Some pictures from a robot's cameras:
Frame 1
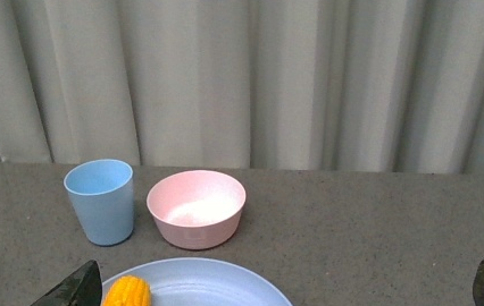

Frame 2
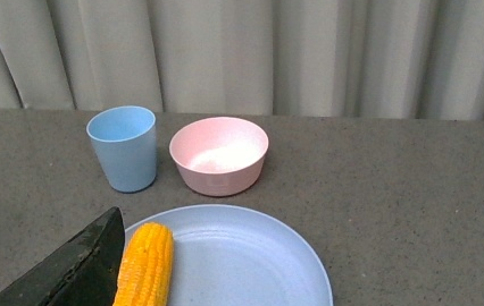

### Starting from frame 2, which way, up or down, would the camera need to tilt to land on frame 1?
up

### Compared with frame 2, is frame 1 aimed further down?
no

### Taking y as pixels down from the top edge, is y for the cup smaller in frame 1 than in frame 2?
no

